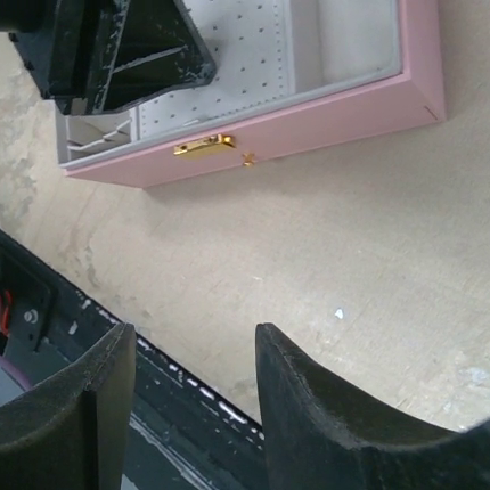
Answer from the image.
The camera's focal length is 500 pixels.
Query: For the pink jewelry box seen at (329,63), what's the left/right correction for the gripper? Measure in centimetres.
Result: Right: 7.1 centimetres.
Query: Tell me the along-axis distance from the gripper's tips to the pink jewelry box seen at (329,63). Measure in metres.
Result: About 0.172 metres.
